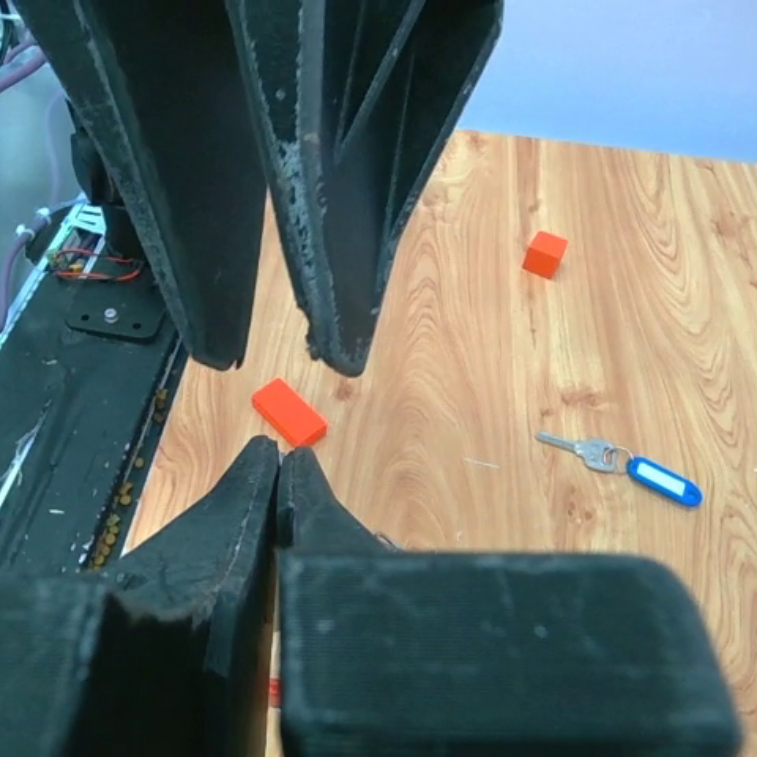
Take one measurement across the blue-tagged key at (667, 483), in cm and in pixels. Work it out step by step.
True size ≈ 4.9 cm
Edge pixels: (628, 462), (700, 501)
Apparent size = sqrt((700 - 628)^2 + (501 - 462)^2) = 82 px
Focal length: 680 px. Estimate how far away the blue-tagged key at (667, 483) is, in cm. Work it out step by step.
Depth = focal length * true size / apparent size = 680 * 4.9 / 82 = 40.6 cm
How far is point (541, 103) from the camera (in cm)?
71.8
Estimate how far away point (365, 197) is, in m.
0.119
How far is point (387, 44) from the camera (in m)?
0.111
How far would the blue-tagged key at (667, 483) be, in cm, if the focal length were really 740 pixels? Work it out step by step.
Depth = focal length * true size / apparent size = 740 * 4.9 / 82 = 44.2 cm
